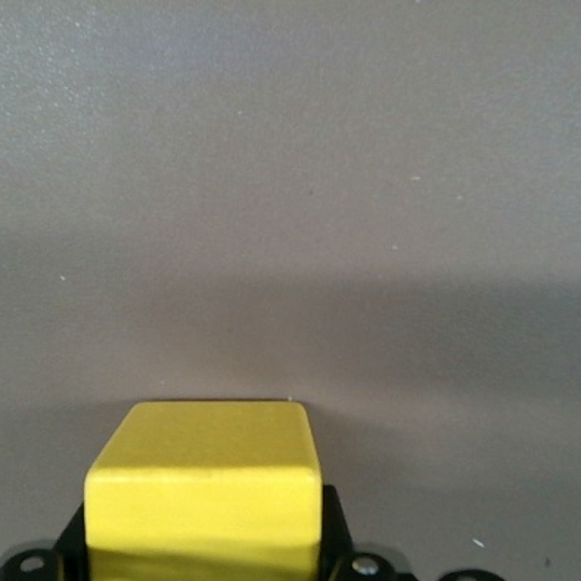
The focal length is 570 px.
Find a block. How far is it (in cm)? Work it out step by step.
Pixel: (204, 490)
Edge pixels: (86, 530), (319, 530)
Size in the image = 319 - 86 = 233 px
Physical size: about 5.0 cm
Distance from the camera = focal length * physical size / size in the image = 570 * 5.0 / 233 = 12.2 cm
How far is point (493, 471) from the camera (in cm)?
16.8
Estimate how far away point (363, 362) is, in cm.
16.3
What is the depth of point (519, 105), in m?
0.148
